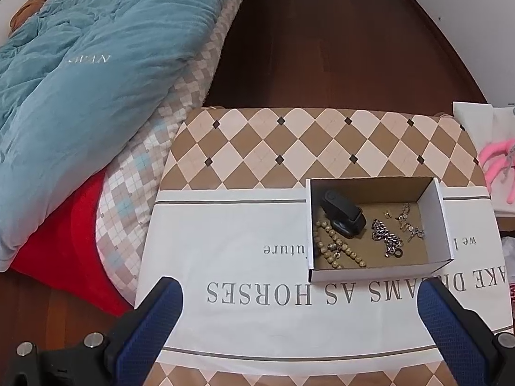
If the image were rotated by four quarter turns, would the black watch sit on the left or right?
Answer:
right
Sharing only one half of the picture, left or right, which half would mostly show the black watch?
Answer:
right
